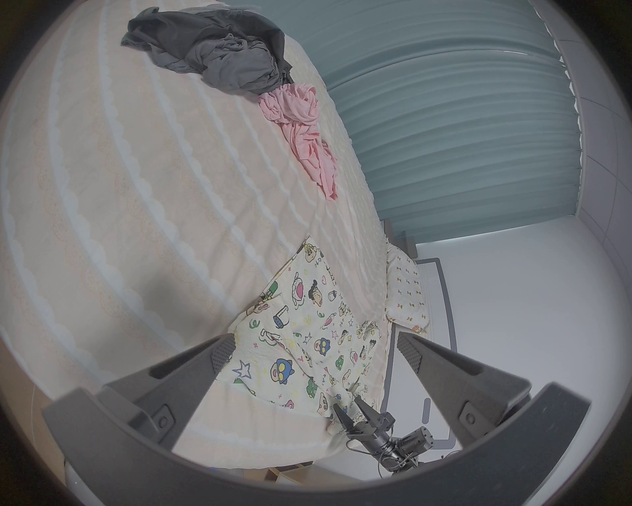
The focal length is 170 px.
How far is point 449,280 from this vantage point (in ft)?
3.98

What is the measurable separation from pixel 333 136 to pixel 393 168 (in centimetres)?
84.4

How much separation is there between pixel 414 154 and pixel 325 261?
1.36 m

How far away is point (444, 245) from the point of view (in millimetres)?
1516

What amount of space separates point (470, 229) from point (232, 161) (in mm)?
2105

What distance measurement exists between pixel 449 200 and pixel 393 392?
1.64 m

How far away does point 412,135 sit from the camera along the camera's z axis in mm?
1049

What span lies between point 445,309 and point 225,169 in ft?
4.89

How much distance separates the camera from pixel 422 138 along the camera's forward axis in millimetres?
1040

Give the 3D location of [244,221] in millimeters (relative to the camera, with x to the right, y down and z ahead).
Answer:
(-106, -49, 245)

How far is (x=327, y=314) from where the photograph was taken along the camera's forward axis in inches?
15.08

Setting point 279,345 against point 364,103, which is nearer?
point 279,345

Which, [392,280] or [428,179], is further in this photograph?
[428,179]

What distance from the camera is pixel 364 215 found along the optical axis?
0.91 metres

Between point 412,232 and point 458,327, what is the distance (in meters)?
1.09

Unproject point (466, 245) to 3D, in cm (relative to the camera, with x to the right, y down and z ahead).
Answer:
(153.3, -8.1, 136.4)

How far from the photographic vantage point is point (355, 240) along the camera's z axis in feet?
2.26

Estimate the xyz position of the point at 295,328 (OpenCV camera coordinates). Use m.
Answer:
(-0.035, 0.135, 0.292)

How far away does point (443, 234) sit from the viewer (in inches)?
61.15

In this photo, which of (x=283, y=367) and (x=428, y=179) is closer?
(x=283, y=367)

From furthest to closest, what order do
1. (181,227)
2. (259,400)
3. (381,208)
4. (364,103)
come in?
(381,208), (364,103), (259,400), (181,227)

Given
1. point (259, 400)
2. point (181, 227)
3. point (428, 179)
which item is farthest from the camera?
point (428, 179)

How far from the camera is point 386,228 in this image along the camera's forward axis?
1.66 meters
